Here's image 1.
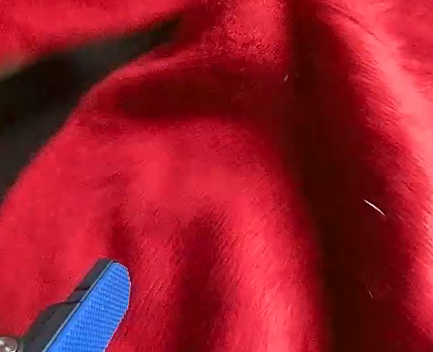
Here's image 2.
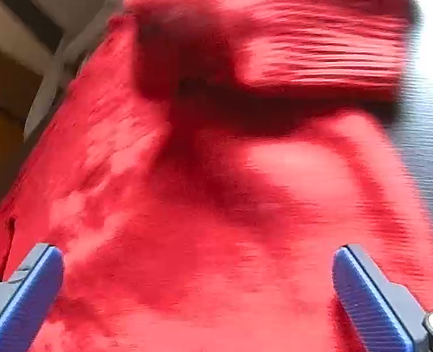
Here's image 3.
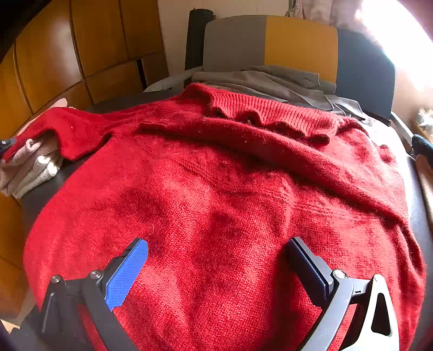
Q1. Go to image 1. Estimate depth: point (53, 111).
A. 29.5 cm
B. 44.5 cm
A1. A.

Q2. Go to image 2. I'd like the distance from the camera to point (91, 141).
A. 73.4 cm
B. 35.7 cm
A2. B.

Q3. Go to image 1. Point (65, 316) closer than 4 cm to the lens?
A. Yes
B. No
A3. B.

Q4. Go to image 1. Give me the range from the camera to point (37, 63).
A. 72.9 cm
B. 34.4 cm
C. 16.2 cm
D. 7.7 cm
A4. B.

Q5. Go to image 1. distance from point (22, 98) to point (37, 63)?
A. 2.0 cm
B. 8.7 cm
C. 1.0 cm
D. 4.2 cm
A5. D.

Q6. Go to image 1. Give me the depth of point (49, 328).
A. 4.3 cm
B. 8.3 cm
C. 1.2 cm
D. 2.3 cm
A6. B.

